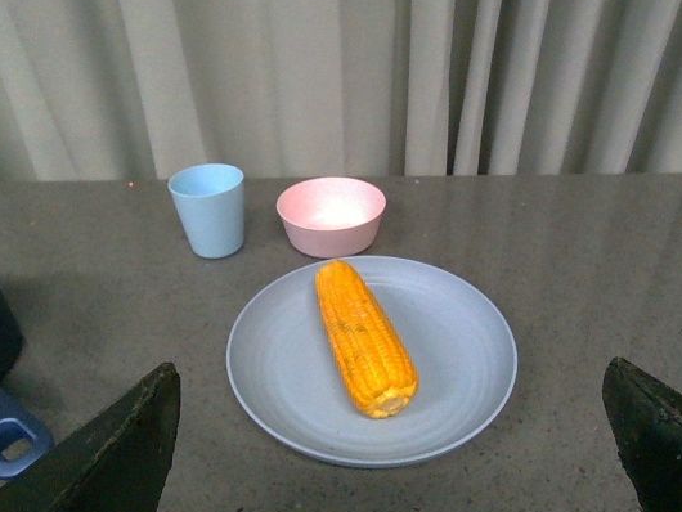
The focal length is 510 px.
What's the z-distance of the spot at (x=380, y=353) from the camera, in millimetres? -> Roughly 362 mm from the viewpoint.
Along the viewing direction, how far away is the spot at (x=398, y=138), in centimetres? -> Close to 72.0 cm.
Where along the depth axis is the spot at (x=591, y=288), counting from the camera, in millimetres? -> Its depth is about 500 mm.
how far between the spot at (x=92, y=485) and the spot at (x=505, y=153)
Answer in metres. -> Somewhere around 0.705 m.
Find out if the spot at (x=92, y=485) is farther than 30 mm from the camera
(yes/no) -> yes
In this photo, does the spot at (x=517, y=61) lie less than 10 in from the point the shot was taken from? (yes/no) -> no
